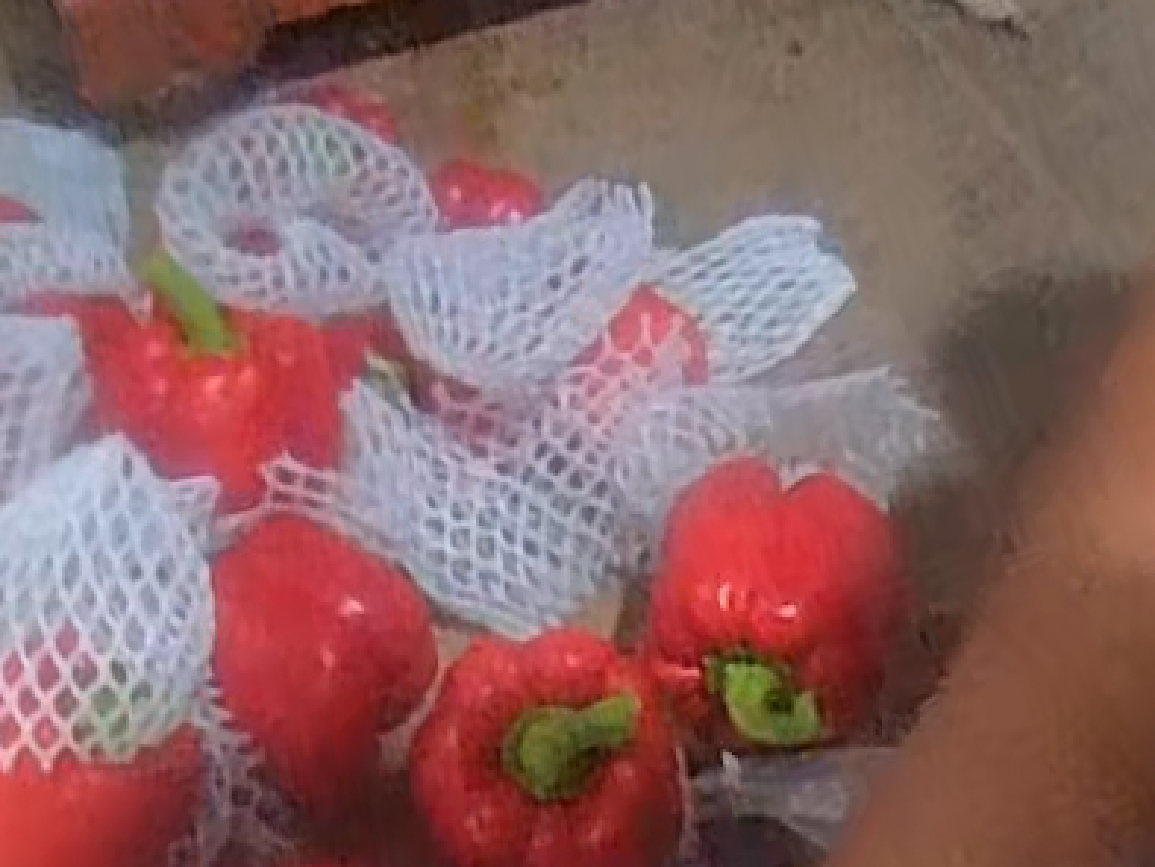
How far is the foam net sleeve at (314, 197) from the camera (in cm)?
70.0
